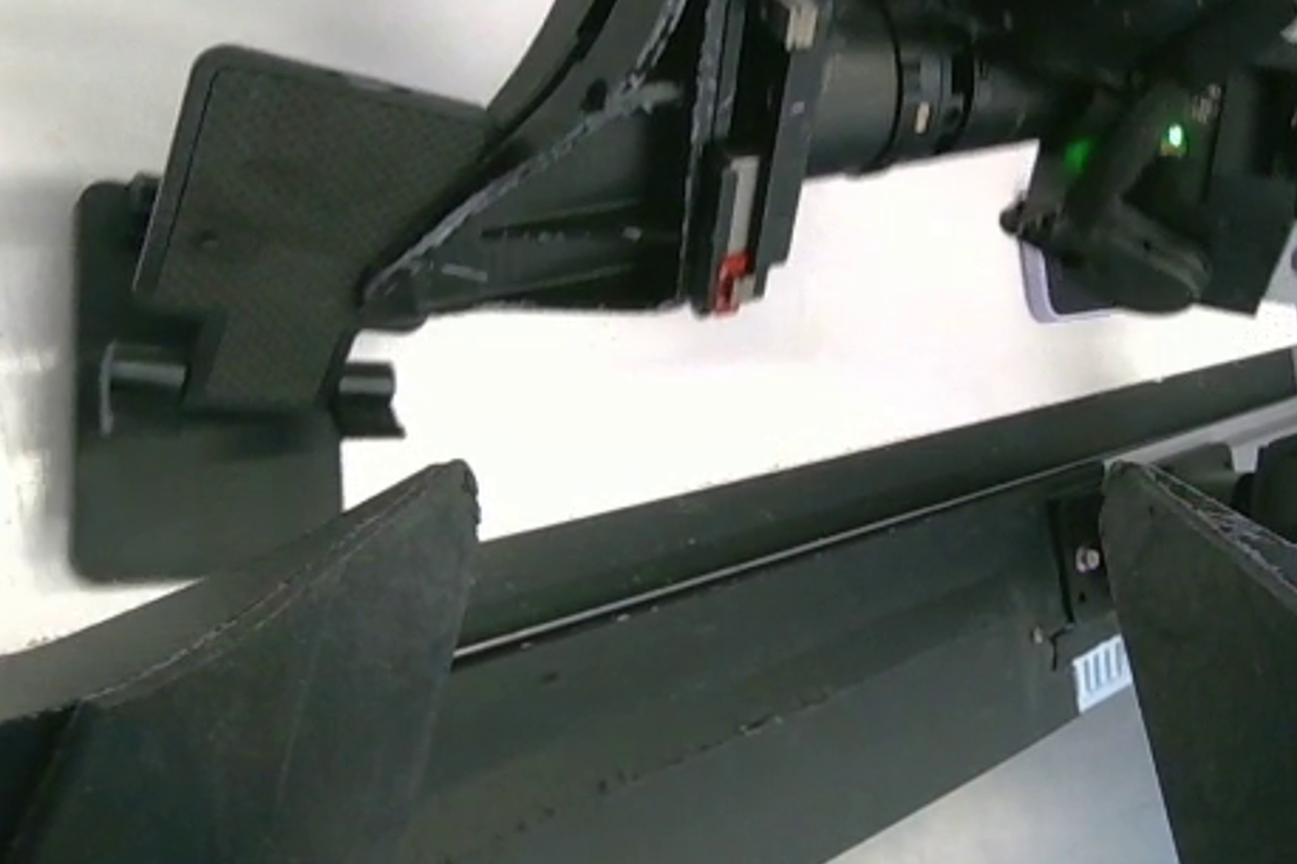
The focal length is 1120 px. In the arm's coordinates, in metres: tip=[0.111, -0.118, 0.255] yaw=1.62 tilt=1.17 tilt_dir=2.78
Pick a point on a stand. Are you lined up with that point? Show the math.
Stand: pixel (256, 267)
Going straight down, the gripper lands at: (247, 486)
Gap right in the image: about -0.023 m
Gap up in the image: about 0.050 m
Image right, in the arm's axes = (cos(yaw), sin(yaw)) = (cos(1.62), sin(1.62)) = (-0.049, 0.999)
Image up, in the arm's axes = (-sin(yaw), cos(yaw)) = (-0.999, -0.049)
Move = gap right * image right + gap up * image up = -0.023 * (-0.049, 0.999) + 0.050 * (-0.999, -0.049) = (-0.049, -0.025) m
Target = tip + move = (0.111, -0.118) + (-0.049, -0.025) = (0.062, -0.143) m
Length of the move = sqrt((-0.049)^2 + (-0.025)^2) = 0.055 m
Lined up (within 0.02 m)? 0.055 >= 0.02, so no
